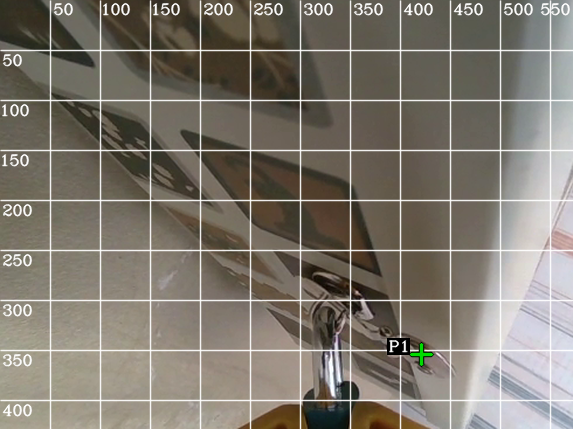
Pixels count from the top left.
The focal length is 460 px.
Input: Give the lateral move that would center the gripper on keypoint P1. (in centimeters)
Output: 2.1 cm to the right.
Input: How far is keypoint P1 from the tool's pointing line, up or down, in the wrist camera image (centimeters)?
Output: 0.8 cm up.
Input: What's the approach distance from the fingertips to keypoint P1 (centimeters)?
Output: 1.3 cm.
